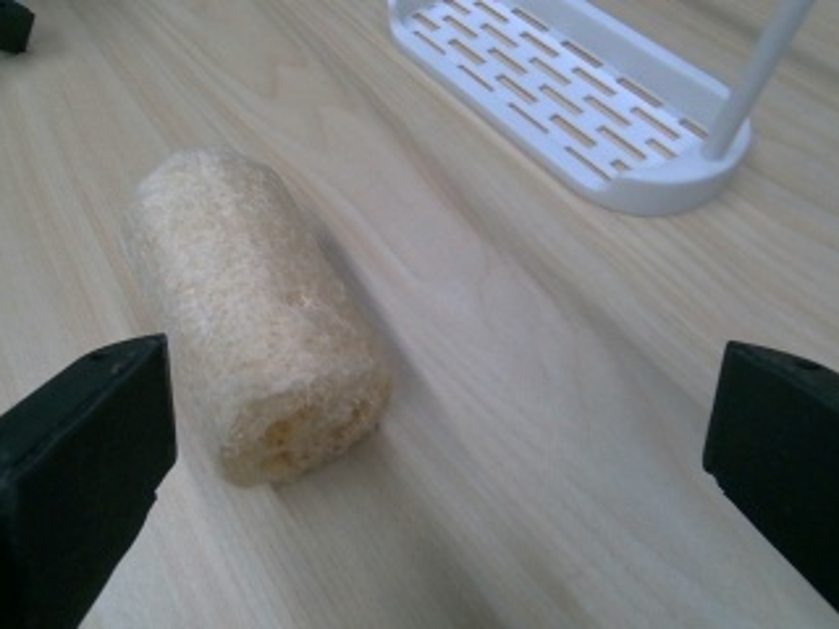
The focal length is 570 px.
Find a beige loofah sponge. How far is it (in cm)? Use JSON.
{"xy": [276, 357], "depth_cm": 12.2}
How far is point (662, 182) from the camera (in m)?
0.18
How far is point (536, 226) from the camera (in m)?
0.20
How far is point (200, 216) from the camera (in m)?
0.14
